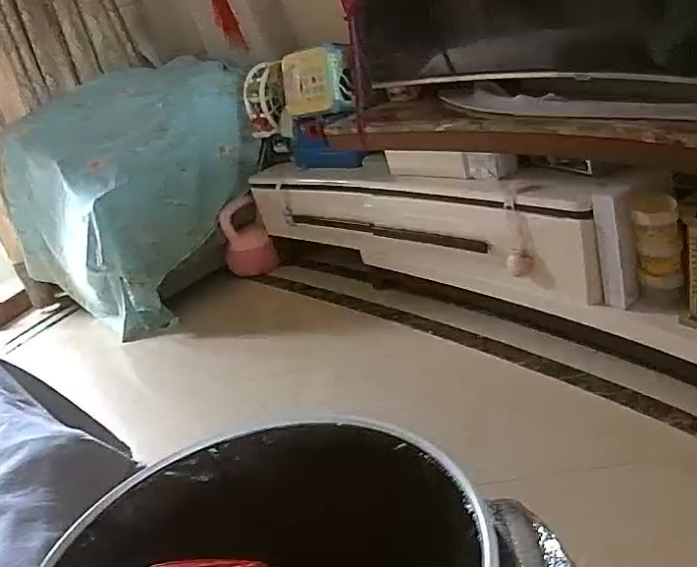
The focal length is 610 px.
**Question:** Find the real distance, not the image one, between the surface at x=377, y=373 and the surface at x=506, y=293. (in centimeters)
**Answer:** about 32.1 centimeters

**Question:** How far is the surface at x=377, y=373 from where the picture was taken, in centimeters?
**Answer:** about 126.6 centimeters

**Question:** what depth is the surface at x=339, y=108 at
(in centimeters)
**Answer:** about 159.6 centimeters

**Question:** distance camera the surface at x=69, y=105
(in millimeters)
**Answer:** about 2148 millimeters

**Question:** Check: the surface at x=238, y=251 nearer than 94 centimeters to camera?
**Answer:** no

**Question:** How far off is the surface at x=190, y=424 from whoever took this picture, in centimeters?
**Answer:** about 128.2 centimeters

